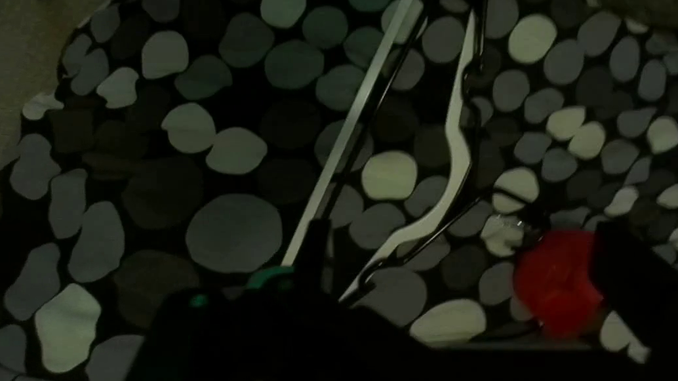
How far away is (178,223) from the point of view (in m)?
0.469

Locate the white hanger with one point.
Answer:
[350,124]

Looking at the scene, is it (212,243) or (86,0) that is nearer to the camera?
(212,243)

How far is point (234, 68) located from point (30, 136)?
0.855 feet

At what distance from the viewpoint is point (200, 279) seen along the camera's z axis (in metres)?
0.471

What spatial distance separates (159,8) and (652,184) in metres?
0.567

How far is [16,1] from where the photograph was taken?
1102mm

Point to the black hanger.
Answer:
[481, 33]

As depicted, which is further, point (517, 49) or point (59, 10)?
point (59, 10)

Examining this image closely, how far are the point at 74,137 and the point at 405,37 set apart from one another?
35.3 cm

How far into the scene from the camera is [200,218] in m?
0.462

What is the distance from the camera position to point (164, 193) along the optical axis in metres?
0.470

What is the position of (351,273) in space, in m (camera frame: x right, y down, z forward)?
(0.014, 0.084, 0.492)

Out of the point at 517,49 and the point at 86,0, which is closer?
the point at 517,49

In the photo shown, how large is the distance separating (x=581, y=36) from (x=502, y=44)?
0.086m

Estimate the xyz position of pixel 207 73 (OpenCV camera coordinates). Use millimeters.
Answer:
(-123, -111, 462)

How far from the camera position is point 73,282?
1.608 ft

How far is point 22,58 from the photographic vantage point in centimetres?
113.3

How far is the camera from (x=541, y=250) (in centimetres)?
51.3
